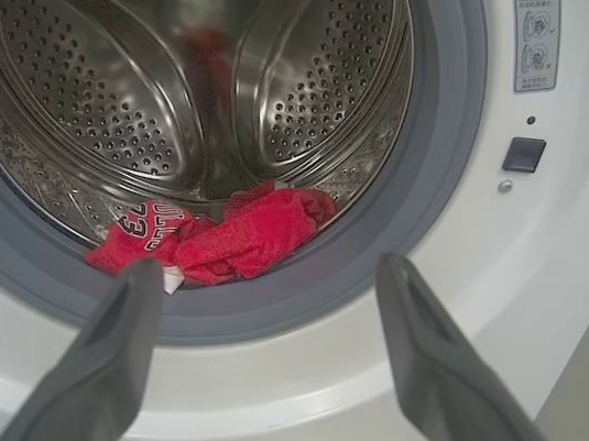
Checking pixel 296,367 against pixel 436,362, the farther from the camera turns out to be pixel 296,367.
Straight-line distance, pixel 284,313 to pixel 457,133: 16.8cm.
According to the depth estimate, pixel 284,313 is 38.0cm from the camera.
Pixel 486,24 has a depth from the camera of 29.8cm.
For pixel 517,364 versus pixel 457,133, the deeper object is pixel 517,364.
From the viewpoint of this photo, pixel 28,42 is 61.2cm away.
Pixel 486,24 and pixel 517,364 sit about 25.9cm from each other.
